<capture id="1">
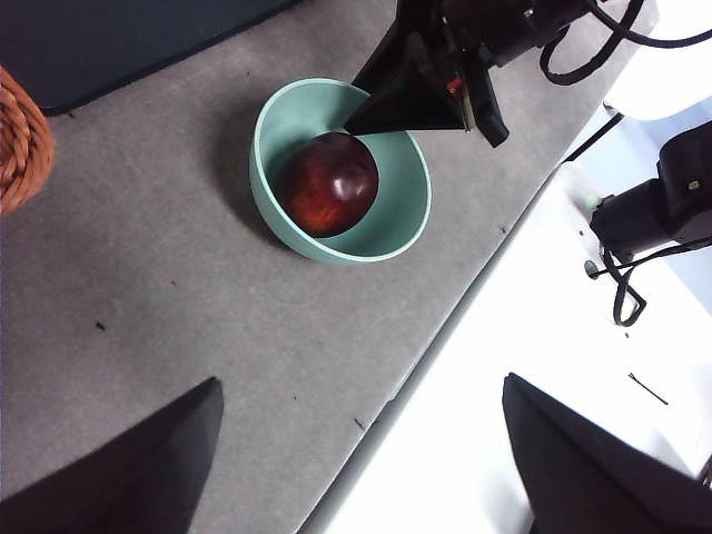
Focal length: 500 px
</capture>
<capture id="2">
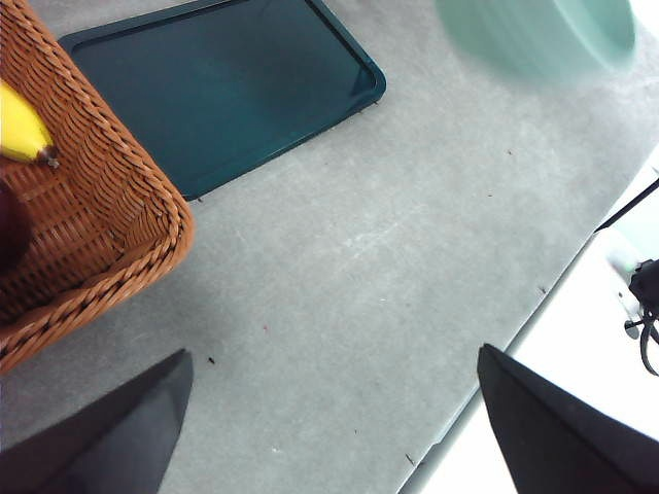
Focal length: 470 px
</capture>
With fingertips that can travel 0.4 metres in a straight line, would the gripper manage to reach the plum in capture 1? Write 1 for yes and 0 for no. 1
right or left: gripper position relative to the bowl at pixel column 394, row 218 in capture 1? left
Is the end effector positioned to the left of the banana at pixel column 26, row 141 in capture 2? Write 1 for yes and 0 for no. 0
